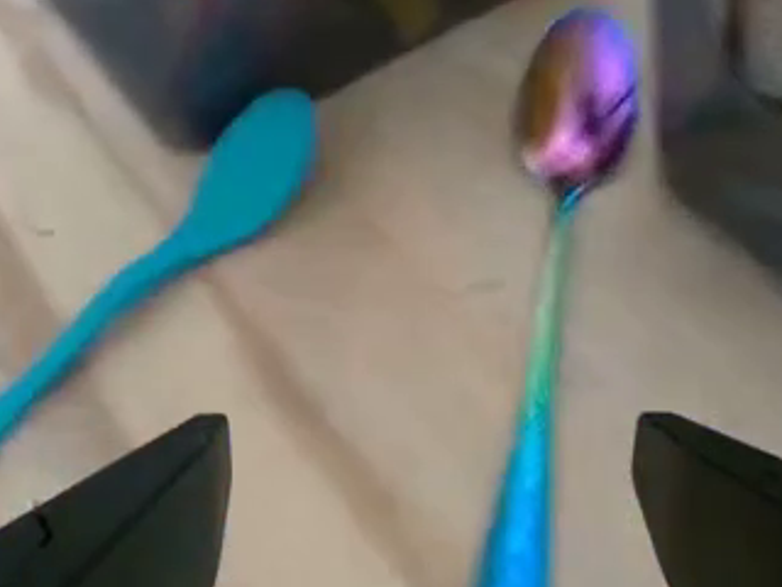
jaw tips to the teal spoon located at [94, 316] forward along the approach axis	13.5 centimetres
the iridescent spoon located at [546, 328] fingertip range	11.5 centimetres
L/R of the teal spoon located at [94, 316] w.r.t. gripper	left
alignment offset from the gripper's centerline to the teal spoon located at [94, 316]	left 9.2 centimetres, down 3.4 centimetres
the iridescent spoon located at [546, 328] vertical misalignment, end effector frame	down 2.5 centimetres
